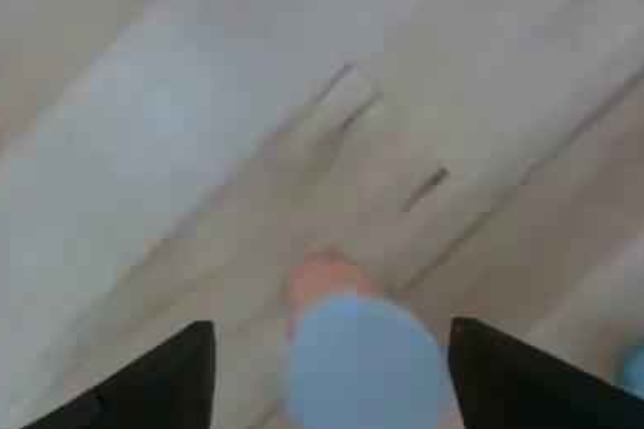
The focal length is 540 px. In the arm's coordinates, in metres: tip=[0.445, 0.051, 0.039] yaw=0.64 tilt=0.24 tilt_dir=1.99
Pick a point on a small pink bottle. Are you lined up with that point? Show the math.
Small pink bottle: pixel (359, 364)
Spot straight below the gripper: (332, 345)
Error right in the picture ≈ 0.002 m
Error up in the picture ≈ 0.004 m
Picture right, in the arm's axes = (cos(yaw), sin(yaw)) = (cos(0.64), sin(0.64)) = (0.802, 0.597)
Picture up, in the arm's axes = (-sin(yaw), cos(yaw)) = (-0.597, 0.802)
Move = error right × picture right + error up × picture up = 0.002 × (0.802, 0.597) + 0.004 × (-0.597, 0.802) = (-0.001, 0.004) m
Target = tip + move = (0.445, 0.051) + (-0.001, 0.004) = (0.444, 0.055) m
Length of the move = √((-0.001)² + 0.004²) = 0.004 m
Lined up (within 0.02 m)? 0.004 < 0.02, so yes
